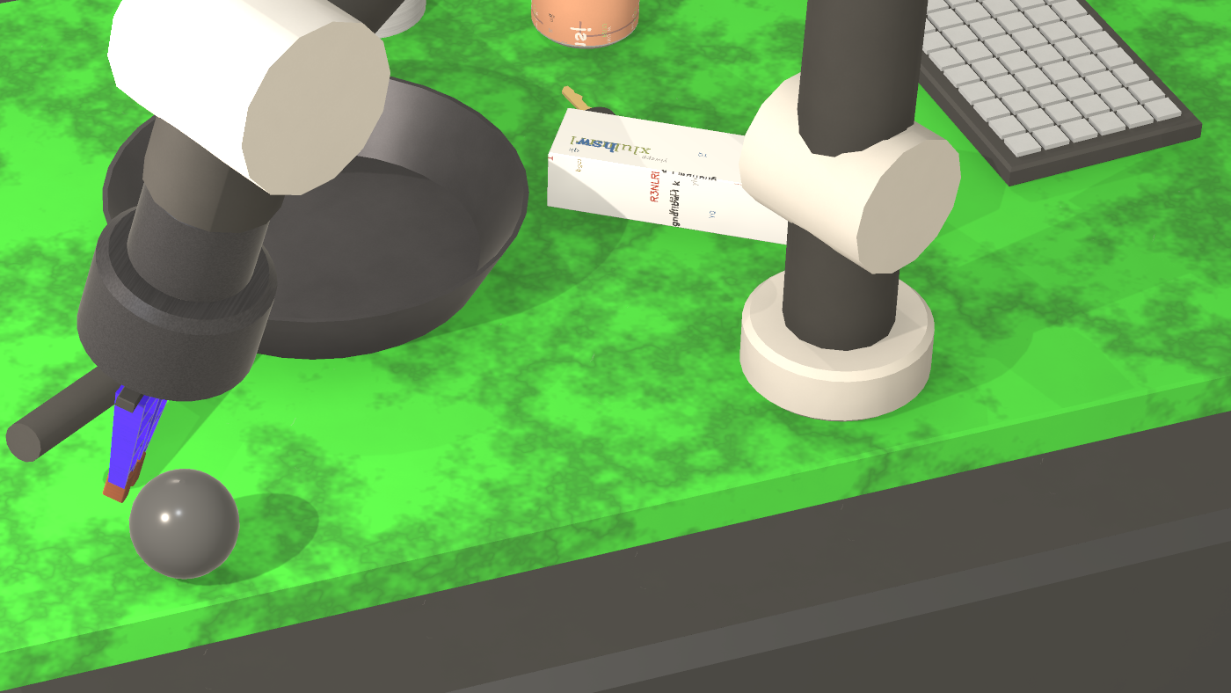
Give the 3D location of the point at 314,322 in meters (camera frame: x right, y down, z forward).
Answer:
(-0.163, -0.013, 2.300)

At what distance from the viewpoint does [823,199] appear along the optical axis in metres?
2.24

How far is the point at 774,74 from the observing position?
2575 mm

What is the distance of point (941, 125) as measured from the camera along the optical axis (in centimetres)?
253.8

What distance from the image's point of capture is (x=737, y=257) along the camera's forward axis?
95.68 inches

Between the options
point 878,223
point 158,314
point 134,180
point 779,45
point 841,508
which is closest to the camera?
point 158,314

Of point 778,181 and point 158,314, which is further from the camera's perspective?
point 778,181

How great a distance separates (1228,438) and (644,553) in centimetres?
47.3

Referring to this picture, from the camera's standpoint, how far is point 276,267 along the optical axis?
240.4 centimetres

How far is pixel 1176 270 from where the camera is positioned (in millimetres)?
2432

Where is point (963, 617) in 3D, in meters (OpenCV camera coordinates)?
(0.150, 0.117, 1.829)

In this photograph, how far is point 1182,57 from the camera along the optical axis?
2601mm

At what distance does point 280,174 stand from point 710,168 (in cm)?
70.0

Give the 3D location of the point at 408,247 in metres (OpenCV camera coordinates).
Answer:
(-0.118, -0.056, 2.422)

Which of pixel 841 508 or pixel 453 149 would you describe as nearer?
pixel 453 149

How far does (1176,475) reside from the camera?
3.23m

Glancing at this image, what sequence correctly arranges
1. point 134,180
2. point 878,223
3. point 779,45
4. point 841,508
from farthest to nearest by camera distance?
1. point 841,508
2. point 779,45
3. point 134,180
4. point 878,223

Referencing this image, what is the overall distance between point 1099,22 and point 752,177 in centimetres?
41.5

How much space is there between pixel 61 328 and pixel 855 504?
0.97 metres

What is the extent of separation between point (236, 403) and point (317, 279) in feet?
0.37

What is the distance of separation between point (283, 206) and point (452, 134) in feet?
0.35

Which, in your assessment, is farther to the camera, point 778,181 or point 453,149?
point 453,149

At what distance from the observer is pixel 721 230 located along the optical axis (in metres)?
2.44
